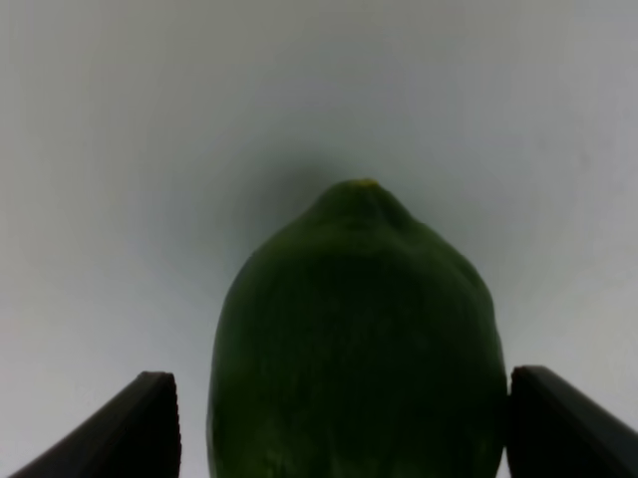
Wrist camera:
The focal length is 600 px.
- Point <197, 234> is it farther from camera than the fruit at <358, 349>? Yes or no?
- yes
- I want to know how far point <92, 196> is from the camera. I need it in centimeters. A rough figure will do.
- Point <92, 196> sits about 14 centimeters away.
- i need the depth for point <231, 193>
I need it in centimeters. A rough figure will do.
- Estimated at 14 centimeters.
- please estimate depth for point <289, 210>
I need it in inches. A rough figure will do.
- The depth is 6 inches.
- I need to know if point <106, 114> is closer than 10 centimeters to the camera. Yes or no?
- no
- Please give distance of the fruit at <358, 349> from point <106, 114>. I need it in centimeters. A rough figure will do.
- approx 8 centimeters
